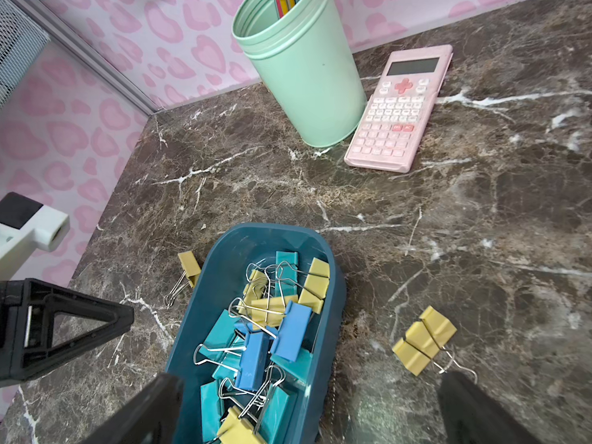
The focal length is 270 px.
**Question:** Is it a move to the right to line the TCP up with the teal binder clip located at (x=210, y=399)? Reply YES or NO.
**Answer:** NO.

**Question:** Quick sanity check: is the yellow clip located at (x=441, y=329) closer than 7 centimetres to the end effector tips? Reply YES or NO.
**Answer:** NO.

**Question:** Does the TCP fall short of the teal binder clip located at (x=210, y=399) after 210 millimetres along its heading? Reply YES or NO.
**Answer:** NO.

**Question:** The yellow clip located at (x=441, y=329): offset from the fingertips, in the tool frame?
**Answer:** 10.8 centimetres right, 7.3 centimetres down, 10.2 centimetres forward.

